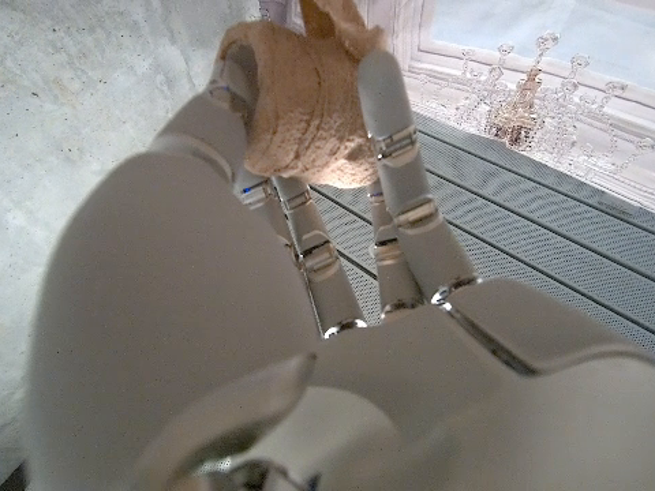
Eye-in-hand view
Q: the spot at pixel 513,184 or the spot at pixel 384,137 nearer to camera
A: the spot at pixel 384,137
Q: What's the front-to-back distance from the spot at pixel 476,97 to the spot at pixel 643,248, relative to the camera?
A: approx. 59.5 cm
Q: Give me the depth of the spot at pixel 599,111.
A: approx. 49.4 cm
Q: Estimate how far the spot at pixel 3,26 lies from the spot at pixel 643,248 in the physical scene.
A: approx. 192.2 cm
